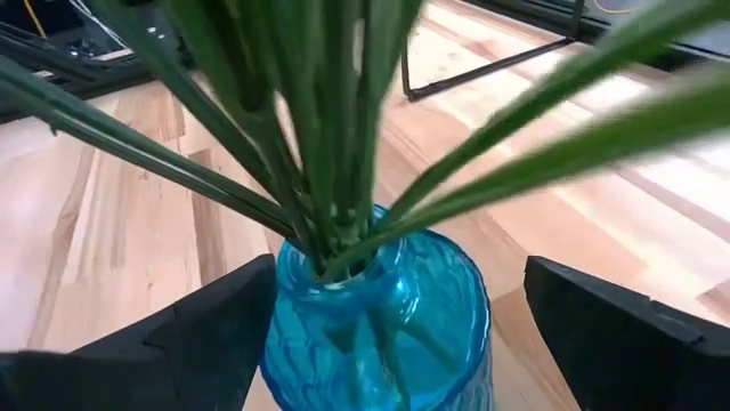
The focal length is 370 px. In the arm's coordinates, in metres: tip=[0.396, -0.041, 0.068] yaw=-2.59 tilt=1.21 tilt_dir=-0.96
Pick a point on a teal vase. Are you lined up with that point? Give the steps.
Teal vase: at (379, 338)
Spot straight below the gripper: (407, 269)
Gap right in the image ~ -0.009 m
Gap up in the image ~ -0.021 m
Image right, in the arm's axes = (cos(yaw), sin(yaw)) = (cos(-2.59), sin(-2.59)) = (-0.852, -0.524)
Image up, in the arm's axes = (-sin(yaw), cos(yaw)) = (0.524, -0.852)
Move = gap right * image right + gap up * image up = -0.009 * (-0.852, -0.524) + (-0.021) * (0.524, -0.852) = (-0.003, 0.023) m
New position = tip + move = (0.396, -0.041) + (-0.003, 0.023) = (0.393, -0.018) m
Length of the move = sqrt((-0.003)**2 + 0.023**2) = 0.023 m
Lined up (within 0.02 m)? 0.023 >= 0.02, so no
